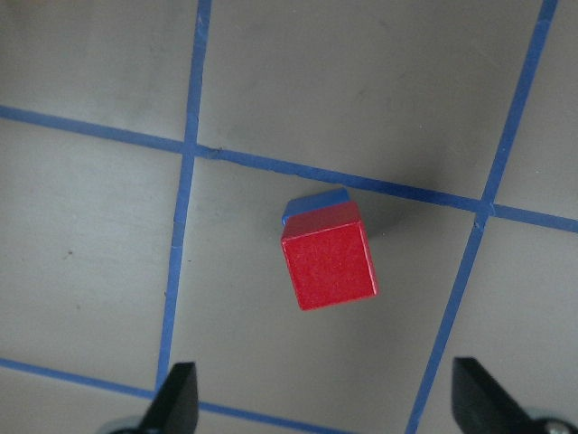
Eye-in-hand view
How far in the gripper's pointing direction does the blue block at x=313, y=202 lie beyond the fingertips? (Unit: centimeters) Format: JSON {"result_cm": 15.2}
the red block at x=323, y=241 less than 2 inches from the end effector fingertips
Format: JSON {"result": false}
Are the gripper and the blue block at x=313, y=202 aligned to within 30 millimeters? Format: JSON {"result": false}
